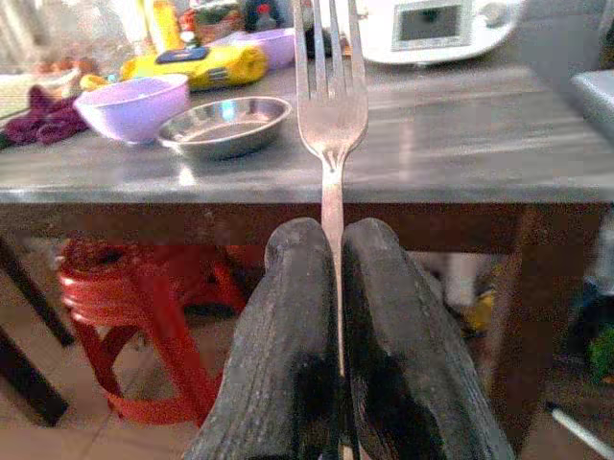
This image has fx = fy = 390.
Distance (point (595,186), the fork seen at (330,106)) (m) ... 0.25
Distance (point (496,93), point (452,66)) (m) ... 0.17
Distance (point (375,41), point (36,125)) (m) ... 0.56
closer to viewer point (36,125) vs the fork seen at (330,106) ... fork seen at (330,106)
